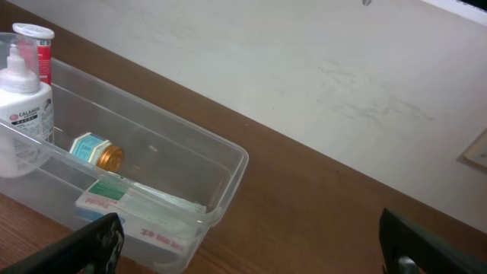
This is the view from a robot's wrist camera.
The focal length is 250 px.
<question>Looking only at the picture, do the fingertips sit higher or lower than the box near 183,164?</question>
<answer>lower</answer>
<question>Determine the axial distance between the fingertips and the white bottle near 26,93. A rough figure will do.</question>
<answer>0.15 metres</answer>
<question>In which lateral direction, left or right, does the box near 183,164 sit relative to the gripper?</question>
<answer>left</answer>
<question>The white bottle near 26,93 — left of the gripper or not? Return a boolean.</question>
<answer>true</answer>
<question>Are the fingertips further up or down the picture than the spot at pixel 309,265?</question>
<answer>up</answer>
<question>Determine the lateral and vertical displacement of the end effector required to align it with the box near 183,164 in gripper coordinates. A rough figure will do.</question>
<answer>left 0.08 metres and down 0.09 metres</answer>
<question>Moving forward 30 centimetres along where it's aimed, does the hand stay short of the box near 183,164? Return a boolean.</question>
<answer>false</answer>
